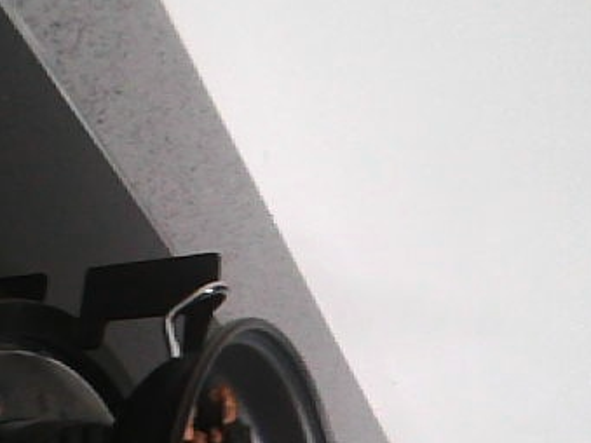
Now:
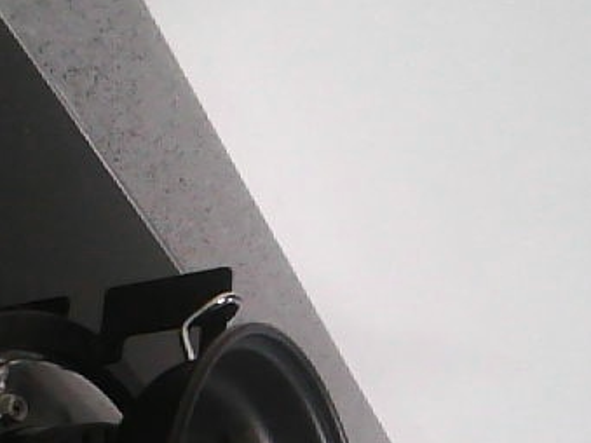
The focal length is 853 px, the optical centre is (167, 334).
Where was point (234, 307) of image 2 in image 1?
[222, 297]
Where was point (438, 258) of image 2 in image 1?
[426, 222]
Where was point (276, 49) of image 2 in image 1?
[271, 1]
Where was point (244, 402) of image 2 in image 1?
[229, 395]
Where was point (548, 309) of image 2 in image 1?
[533, 276]
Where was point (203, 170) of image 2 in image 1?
[189, 126]
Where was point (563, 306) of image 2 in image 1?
[549, 273]
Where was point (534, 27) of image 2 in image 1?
out of view
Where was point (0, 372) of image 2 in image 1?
out of view
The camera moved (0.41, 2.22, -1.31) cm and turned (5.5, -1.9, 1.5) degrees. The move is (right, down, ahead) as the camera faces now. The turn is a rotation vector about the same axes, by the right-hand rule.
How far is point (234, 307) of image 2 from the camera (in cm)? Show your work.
Match in image 1: (222, 297)
Lens distortion: small
Without the rotation = (222, 297) rotated by (-5.5, 1.9, -1.5) degrees = (251, 377)
Parallax in y = 377 - 307 = 70 px
Pixels from centre = 377 - 334 = 43 px
Depth = (focal length * move down - pixels from centre * move ahead) / parallax = (853 * 2.22 - 43 * (-1.31)) / 70 = (1893.66 - (-56.33)) / 70 = 1949.99 / 70 = 27.9 cm
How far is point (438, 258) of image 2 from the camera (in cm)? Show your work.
Match in image 1: (426, 222)
Lens distortion: small
Without the rotation = (426, 222) rotated by (-5.5, 1.9, -1.5) degrees = (453, 297)
Parallax in y = 297 - 258 = 39 px
Pixels from centre = 297 - 334 = -37 px
Depth = (focal length * move down - pixels from centre * move ahead) / parallax = (853 * 2.22 - (-37) * (-1.31)) / 39 = (1893.66 - 48.47) / 39 = 1845.19 / 39 = 47.3 cm
